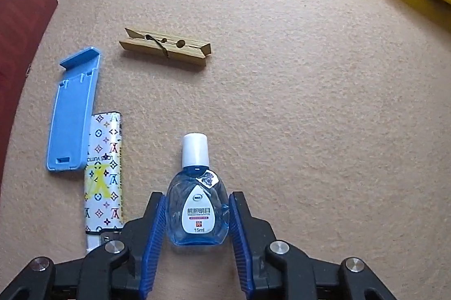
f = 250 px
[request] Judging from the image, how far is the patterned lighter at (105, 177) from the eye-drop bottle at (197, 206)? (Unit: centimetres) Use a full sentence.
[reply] The distance separating the patterned lighter at (105, 177) and the eye-drop bottle at (197, 206) is roughly 5.2 cm.
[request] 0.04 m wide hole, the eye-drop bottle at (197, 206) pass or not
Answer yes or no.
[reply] Yes.
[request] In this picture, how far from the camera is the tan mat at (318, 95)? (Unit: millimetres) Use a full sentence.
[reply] The camera is separated from the tan mat at (318, 95) by 137 mm.
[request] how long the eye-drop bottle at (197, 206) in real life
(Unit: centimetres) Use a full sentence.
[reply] The estimated length of the eye-drop bottle at (197, 206) is 5.5 cm.
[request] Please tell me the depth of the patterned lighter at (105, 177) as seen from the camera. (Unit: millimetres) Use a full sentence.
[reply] The patterned lighter at (105, 177) has a depth from the camera of 128 mm.
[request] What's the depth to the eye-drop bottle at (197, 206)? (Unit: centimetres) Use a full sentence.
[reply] From the lens, the eye-drop bottle at (197, 206) is about 11.2 cm away.
